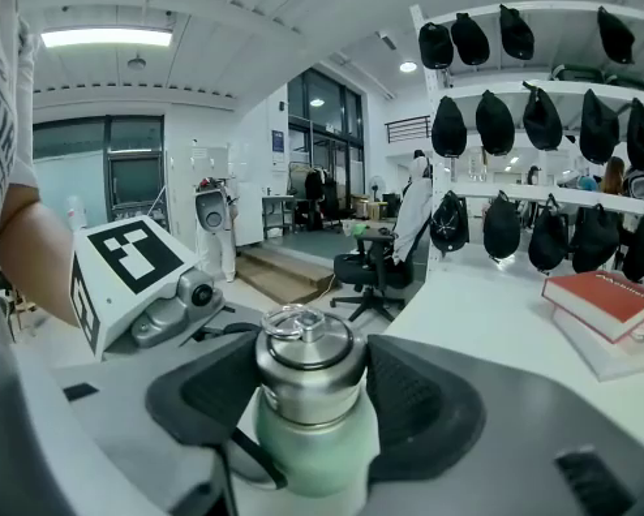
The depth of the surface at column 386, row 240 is 4.0 feet.
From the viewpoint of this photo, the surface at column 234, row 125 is 8.9 feet away.
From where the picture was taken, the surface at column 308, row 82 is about 12.2 feet away.
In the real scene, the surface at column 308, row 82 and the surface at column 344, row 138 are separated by 5.9 feet, point to point.
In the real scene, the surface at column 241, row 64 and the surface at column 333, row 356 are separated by 10.1 feet, point to point.
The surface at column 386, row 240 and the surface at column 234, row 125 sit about 10.5 feet from each other.
